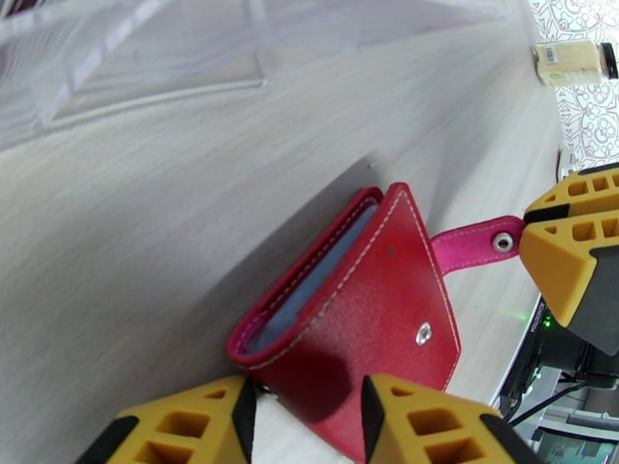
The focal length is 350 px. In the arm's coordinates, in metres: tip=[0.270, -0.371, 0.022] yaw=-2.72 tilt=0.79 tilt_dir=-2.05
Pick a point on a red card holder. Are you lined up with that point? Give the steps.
Red card holder: pixel (379, 315)
Spot straight below the gripper: (304, 400)
Offset right in the picture ≈ 0.022 m
Offset up in the picture ≈ 0.023 m
Picture right, in the arm's axes = (cos(yaw), sin(yaw)) = (cos(-2.72), sin(-2.72)) = (-0.912, -0.409)
Picture up, in the arm's axes = (-sin(yaw), cos(yaw)) = (0.409, -0.912)
Move = offset right × picture right + offset up × picture up = 0.022 × (-0.912, -0.409) + 0.023 × (0.409, -0.912) = (-0.011, -0.030) m
Goal = tip + move = (0.270, -0.371) + (-0.011, -0.030) = (0.259, -0.401) m
Distance to move = √((-0.011)² + (-0.030)²) = 0.032 m
Lined up (within 0.02 m)? 0.032 ≥ 0.02, so no
